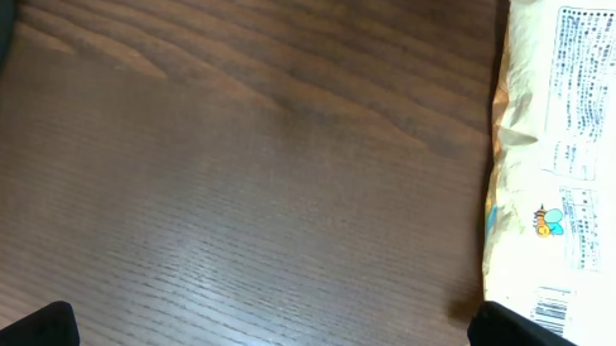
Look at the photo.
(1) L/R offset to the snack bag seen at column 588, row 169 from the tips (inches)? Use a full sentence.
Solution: Measured sideways from the fingers, the position of the snack bag seen at column 588, row 169 is 6.2 in right.
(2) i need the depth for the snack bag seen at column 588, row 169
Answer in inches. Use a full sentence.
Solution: The depth at the snack bag seen at column 588, row 169 is 7.9 in.
